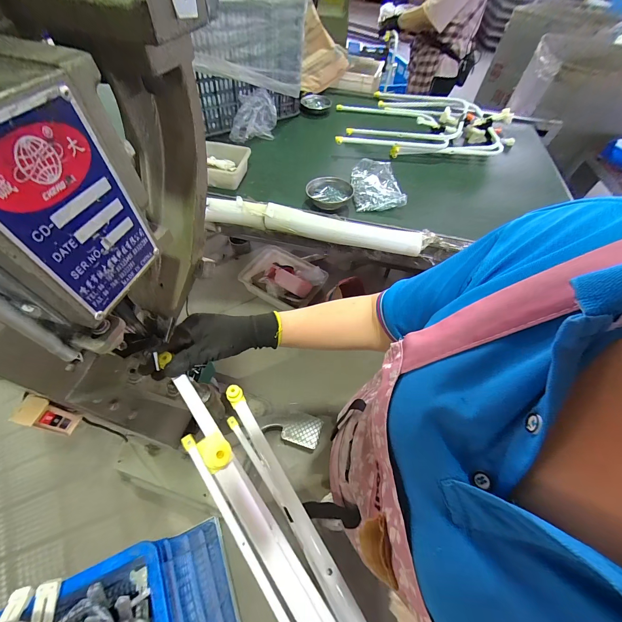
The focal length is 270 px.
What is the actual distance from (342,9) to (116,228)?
2.788 m

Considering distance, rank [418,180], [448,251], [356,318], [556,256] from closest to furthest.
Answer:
1. [556,256]
2. [356,318]
3. [448,251]
4. [418,180]

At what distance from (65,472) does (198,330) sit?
1.432 m

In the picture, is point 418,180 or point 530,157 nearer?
point 418,180

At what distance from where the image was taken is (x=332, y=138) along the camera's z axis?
1532 millimetres

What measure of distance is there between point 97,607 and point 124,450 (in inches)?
19.40

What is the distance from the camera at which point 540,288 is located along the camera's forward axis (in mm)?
187

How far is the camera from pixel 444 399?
0.197 metres

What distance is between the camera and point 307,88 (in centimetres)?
154.3

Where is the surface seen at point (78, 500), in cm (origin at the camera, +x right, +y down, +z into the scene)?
(-95.2, 77.4, 112.3)

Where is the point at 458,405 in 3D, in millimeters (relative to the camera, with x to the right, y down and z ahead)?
(102, 65, 191)

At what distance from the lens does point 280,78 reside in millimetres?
1161

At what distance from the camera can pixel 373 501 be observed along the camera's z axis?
0.280 metres

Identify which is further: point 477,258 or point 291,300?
point 291,300

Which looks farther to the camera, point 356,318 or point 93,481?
point 93,481

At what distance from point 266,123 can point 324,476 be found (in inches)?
63.11

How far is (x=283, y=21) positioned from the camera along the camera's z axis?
98.4 cm

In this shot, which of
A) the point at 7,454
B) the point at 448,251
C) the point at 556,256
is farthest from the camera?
the point at 7,454

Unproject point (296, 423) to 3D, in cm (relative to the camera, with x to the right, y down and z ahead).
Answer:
(-6.2, 48.5, 118.1)

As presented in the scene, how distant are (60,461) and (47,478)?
0.227ft

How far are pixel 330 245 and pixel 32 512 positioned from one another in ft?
5.170

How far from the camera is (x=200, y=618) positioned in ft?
2.217

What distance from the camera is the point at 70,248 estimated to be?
154 mm
